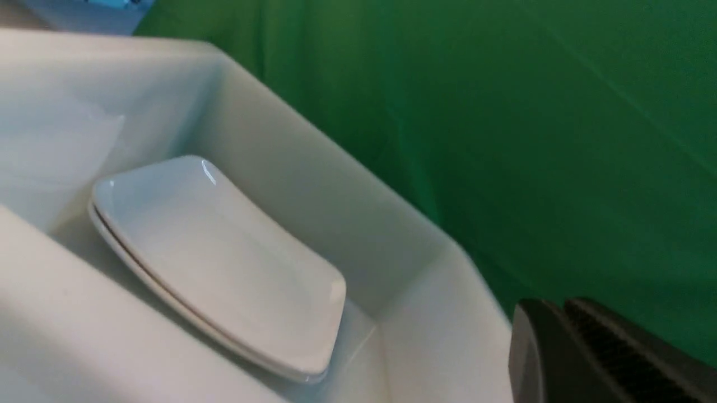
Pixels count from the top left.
Operator: Please report the distance between the lens and the spot at pixel (145, 267).
Robot: 35.9 cm.
Operator: what is distance of the spot at pixel (476, 23) to the camera
Robot: 59.7 cm.
Operator: From this vantage point, how far off is the spot at pixel (199, 151)?
Robot: 59.2 cm.
Operator: What depth does the camera see the spot at pixel (426, 257) at?
Robot: 63.2 cm.
Operator: How much further from the lens than the spot at pixel (33, 76) is the spot at pixel (692, 84)?
Robot: 34.6 cm.
Operator: How far away from the viewer does the spot at pixel (540, 207) sit?
Robot: 67.0 cm.
Operator: Straight-line distance, the spot at pixel (692, 84) to the spot at pixel (33, 76)?
Robot: 67.9 cm.
